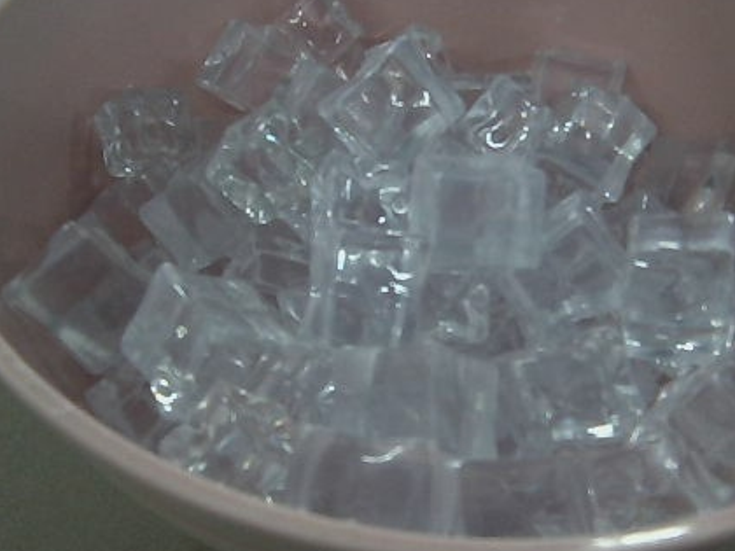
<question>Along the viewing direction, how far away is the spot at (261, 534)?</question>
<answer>0.104 meters</answer>
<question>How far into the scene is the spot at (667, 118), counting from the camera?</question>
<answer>0.228 meters</answer>
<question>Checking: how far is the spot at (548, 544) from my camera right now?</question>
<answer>0.101 meters</answer>
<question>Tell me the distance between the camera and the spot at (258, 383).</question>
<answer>0.148 meters</answer>
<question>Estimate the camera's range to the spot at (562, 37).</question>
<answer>0.243 meters</answer>
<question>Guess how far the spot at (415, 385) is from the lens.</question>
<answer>0.147 meters</answer>
